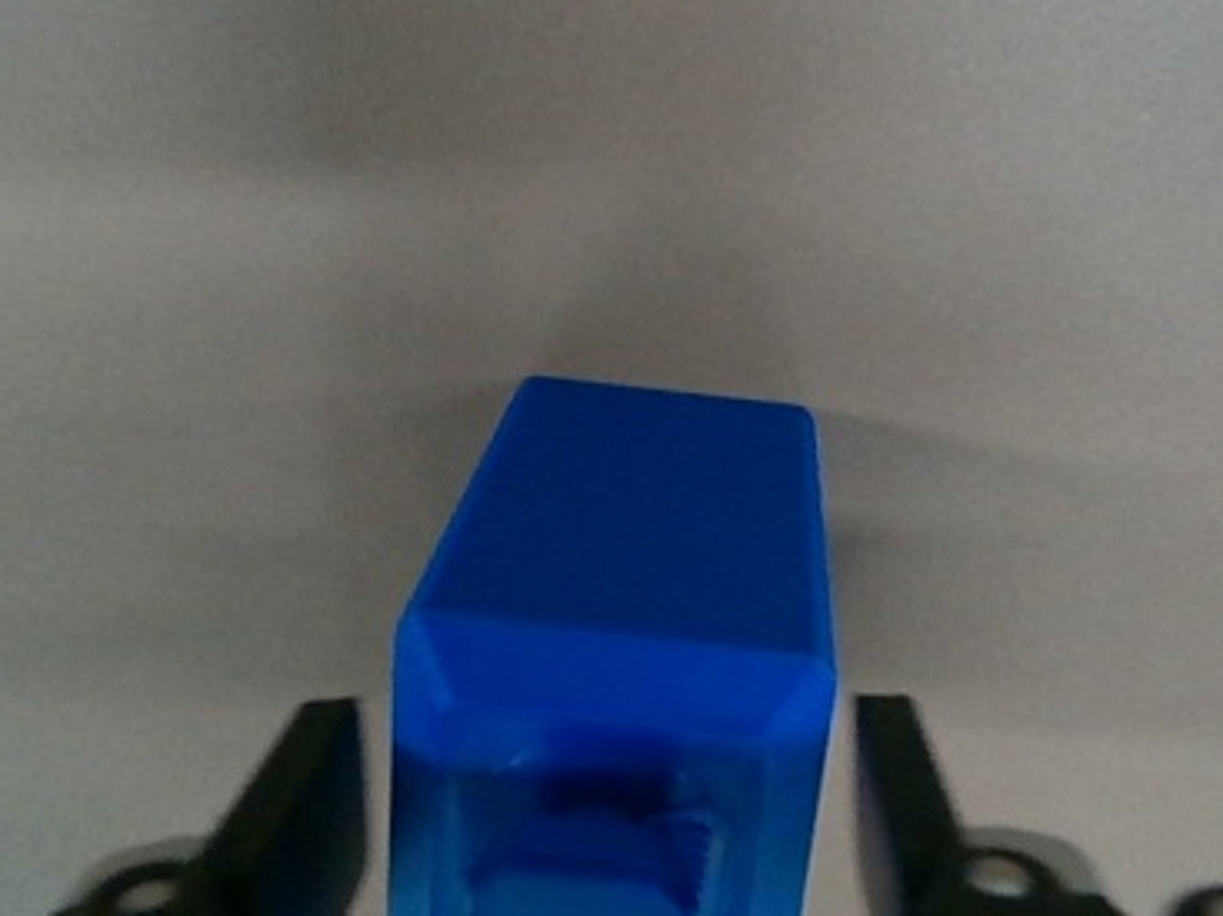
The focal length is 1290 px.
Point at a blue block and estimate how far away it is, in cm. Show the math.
Location: (614, 751)
Endpoints: (395, 693), (828, 744)
Size in pixels = sqrt((828 - 395)**2 + (744 - 693)**2) = 436 px
Physical size ~ 4.5 cm
Depth = focal length * physical size / size in pixels = 1290 * 4.5 / 436 = 13.3 cm
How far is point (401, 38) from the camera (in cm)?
17.9
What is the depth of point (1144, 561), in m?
0.196
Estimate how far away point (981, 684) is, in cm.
20.4
